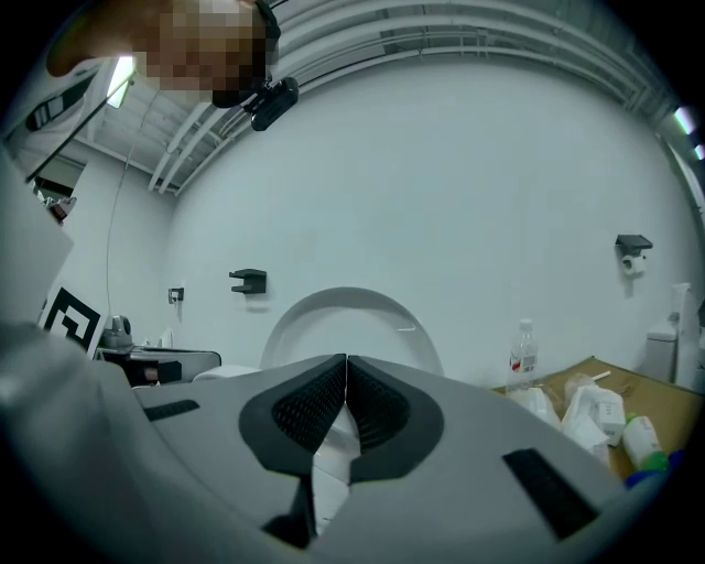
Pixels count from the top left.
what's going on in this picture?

a fisheye view over a grey gripper with black textured fingers, facing a white wall with a rounded white lid standing up, a table with bottles and white packaging on the right, and pipes along the ceiling.

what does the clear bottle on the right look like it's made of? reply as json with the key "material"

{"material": "plastic"}

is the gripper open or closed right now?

closed, tips together

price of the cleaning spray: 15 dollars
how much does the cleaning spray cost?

15 dollars

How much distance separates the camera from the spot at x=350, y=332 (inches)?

12 in

